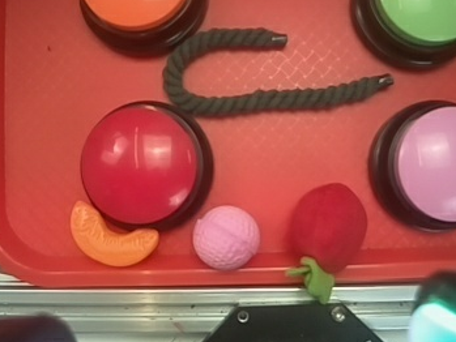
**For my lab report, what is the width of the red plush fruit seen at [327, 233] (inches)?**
I'd estimate 1.7 inches.

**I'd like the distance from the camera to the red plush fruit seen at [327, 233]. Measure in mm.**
It's roughly 251 millimetres from the lens.

